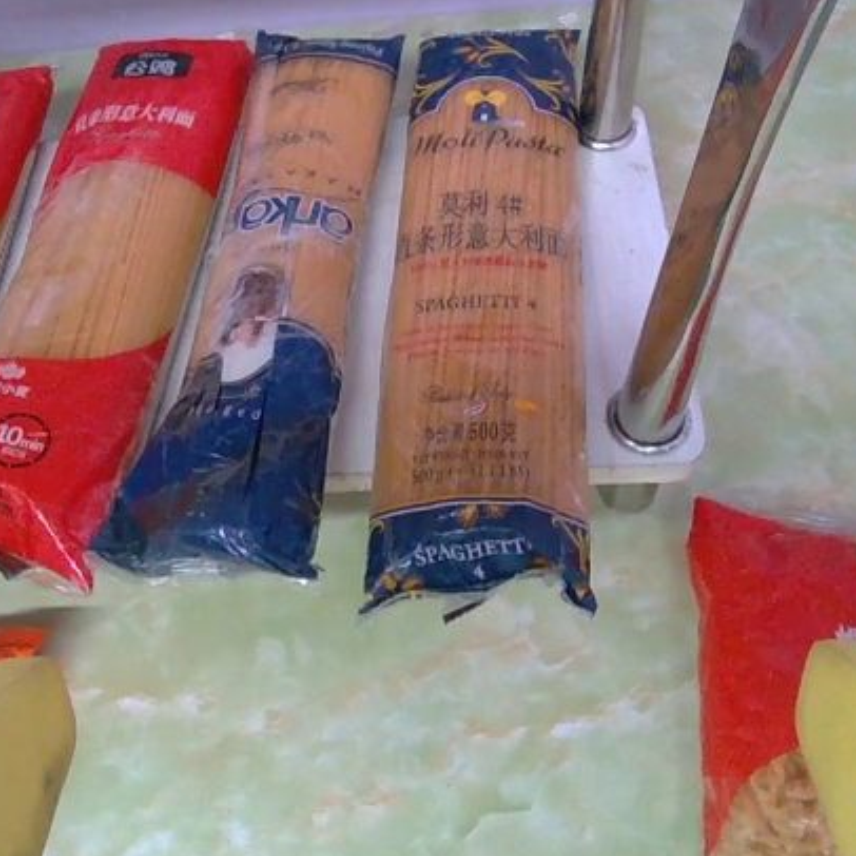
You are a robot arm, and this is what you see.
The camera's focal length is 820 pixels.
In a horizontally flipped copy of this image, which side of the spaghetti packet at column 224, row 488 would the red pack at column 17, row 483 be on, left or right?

right

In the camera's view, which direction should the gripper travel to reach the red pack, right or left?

left

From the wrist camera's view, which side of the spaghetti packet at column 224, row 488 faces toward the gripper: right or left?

right

